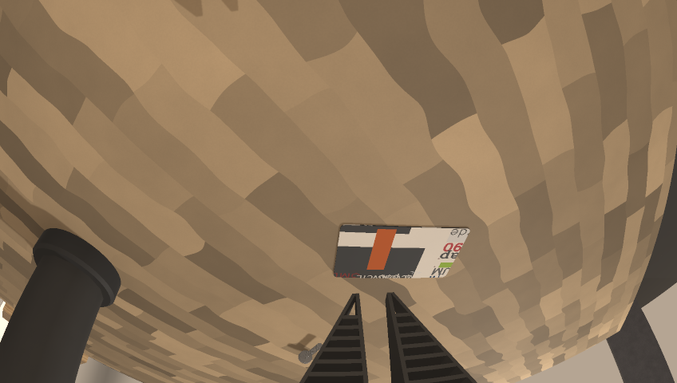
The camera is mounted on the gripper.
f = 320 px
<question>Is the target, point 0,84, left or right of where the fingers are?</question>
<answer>Left</answer>
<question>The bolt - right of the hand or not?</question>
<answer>Nope</answer>
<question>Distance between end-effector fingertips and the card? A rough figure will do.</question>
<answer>Roughly 8cm</answer>
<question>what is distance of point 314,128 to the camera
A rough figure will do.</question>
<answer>Roughly 15cm</answer>
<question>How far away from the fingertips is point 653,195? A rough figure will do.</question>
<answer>Roughly 28cm</answer>
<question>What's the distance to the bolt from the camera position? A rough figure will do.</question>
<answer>Roughly 30cm</answer>
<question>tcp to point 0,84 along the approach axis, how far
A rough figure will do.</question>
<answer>Roughly 6cm</answer>
